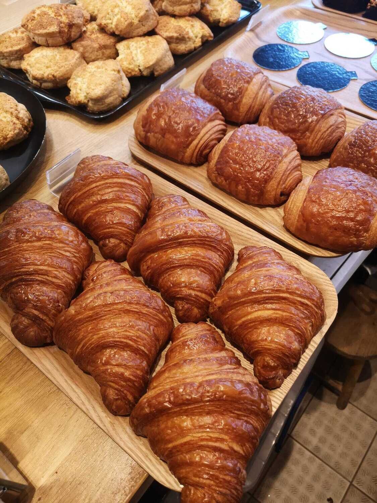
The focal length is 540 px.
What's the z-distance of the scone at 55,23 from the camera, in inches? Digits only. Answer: 26.1
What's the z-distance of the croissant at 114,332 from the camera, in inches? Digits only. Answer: 18.0
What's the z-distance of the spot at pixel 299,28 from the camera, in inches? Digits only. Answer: 32.0
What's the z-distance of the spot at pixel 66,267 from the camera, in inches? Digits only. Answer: 19.5
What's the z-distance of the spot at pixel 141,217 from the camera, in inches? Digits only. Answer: 21.3
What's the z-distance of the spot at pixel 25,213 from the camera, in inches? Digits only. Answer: 20.5
